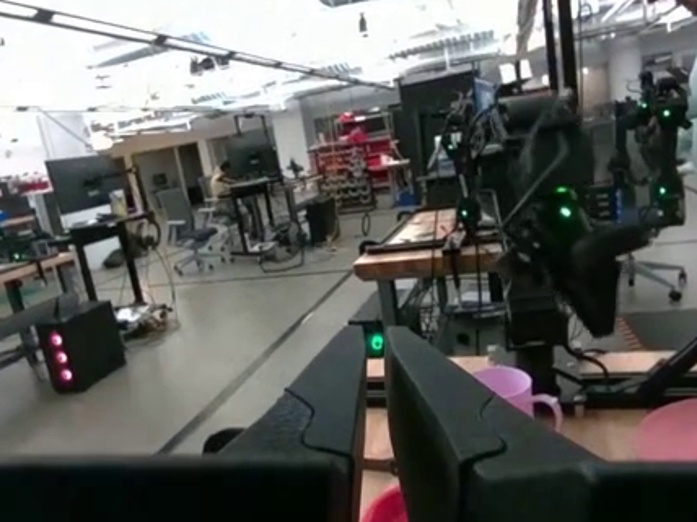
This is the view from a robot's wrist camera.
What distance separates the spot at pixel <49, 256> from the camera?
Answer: About 11.8 ft
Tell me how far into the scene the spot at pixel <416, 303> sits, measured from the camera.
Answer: About 7.7 ft
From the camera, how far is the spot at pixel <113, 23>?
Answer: About 15.5 ft
